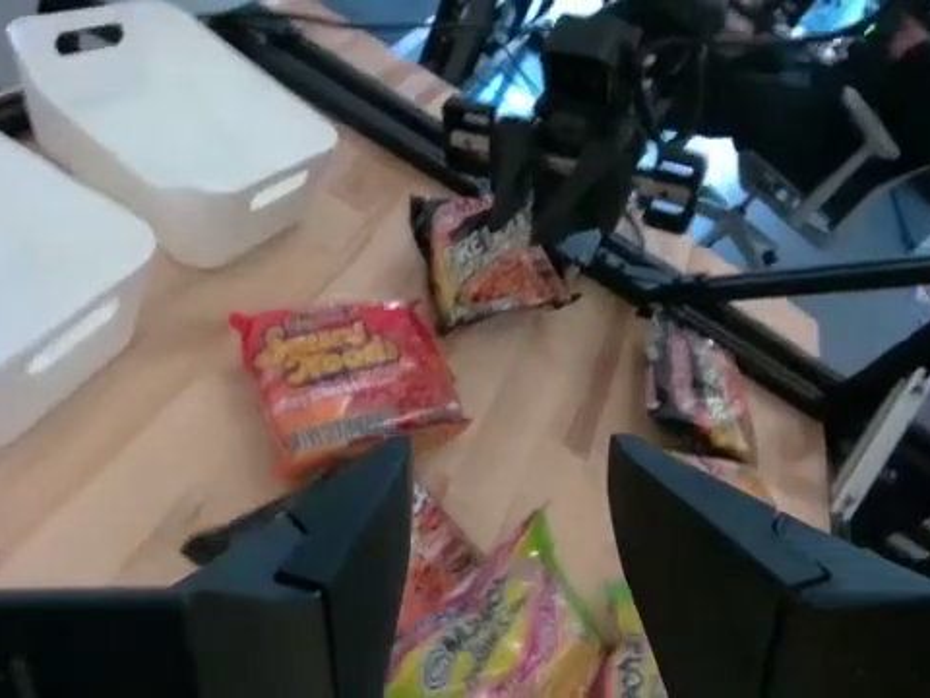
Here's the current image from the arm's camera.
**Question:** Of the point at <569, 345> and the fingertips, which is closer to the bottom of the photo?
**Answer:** The fingertips.

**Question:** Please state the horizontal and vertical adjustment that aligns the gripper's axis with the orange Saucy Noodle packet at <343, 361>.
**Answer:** Left 3.1 in, down 3.4 in.

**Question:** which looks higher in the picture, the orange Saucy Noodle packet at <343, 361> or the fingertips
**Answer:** The orange Saucy Noodle packet at <343, 361>.

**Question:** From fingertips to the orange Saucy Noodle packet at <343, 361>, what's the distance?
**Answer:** Approximately 11.9 in.

